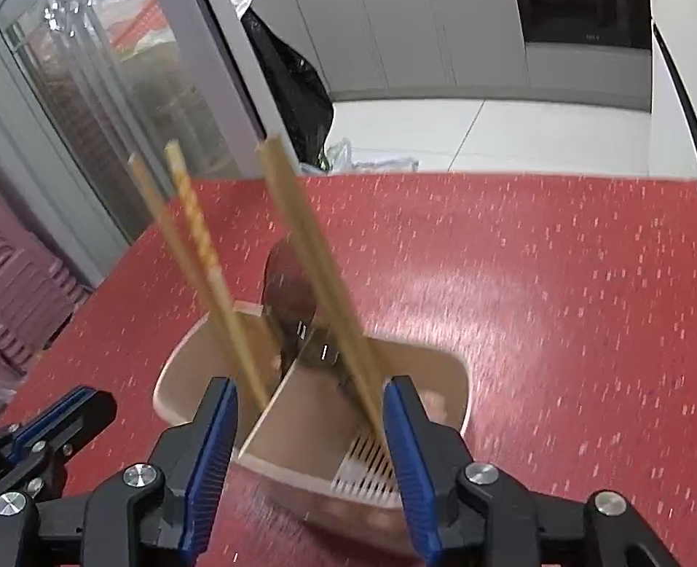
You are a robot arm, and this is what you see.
Question: Of the two, the spot at column 95, row 133 and the spot at column 338, row 245, which one is farther back?
Answer: The spot at column 95, row 133.

Question: Depth estimate for the spot at column 332, row 20, please. [mm]
Answer: Around 1878 millimetres.

Question: Tell me the distance from the camera to the spot at column 473, row 312. [mm]
Answer: Around 369 millimetres.

Question: Check whether the spot at column 315, row 101 lies at a greater depth than the spot at column 265, row 237.
Answer: Yes.

Question: Is distance camera to the spot at column 540, row 70 smaller than 1000 millimetres?
Answer: No.

